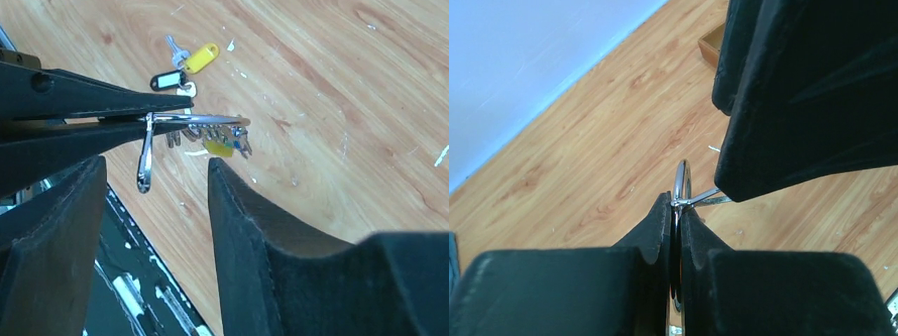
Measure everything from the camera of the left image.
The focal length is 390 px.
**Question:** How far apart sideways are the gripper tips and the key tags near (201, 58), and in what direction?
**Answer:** Right: 1.7 in.

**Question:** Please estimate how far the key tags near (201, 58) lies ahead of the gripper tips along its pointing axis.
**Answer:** 11.5 in.

